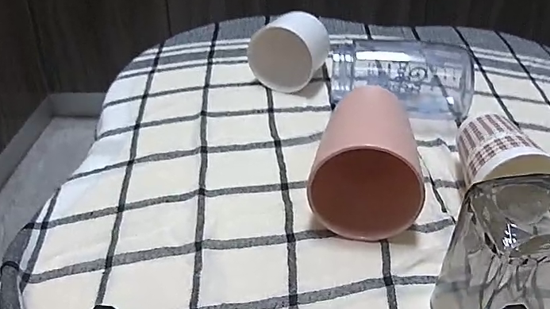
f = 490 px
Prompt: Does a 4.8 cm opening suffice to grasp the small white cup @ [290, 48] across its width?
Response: No.

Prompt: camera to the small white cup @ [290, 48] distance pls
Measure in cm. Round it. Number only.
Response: 44

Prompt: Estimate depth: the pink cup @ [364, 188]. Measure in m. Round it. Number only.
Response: 0.32

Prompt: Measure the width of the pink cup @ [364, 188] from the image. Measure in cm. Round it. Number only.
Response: 6

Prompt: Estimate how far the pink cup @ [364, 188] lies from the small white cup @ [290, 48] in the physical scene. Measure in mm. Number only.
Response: 183

